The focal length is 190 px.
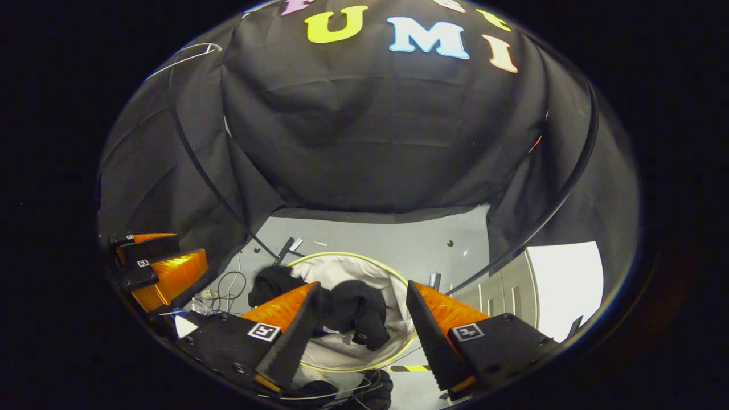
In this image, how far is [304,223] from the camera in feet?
4.188

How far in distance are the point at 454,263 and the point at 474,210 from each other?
1.733ft

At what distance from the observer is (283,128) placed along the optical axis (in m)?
0.716

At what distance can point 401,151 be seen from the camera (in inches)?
31.97

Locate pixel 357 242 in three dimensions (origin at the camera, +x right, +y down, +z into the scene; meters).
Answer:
(-0.063, 0.246, 1.180)

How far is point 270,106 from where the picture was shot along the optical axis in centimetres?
62.1

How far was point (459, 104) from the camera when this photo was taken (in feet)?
1.932

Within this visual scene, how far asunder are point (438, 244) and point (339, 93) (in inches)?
44.20

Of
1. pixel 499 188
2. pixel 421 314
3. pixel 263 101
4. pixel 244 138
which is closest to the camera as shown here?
pixel 421 314

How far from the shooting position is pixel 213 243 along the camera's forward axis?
2.812 ft

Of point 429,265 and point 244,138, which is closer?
point 244,138

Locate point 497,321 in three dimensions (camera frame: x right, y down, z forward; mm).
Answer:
(67, 65, 57)

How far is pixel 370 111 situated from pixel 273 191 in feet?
2.515

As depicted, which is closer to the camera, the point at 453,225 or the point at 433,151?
the point at 433,151

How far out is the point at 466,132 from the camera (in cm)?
69.7

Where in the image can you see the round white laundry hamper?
(373,267)

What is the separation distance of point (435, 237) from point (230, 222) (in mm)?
1415

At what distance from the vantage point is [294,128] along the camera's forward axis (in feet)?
2.364

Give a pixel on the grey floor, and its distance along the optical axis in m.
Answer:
(398, 239), 1.170 m

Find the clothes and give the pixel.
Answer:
(353,312)
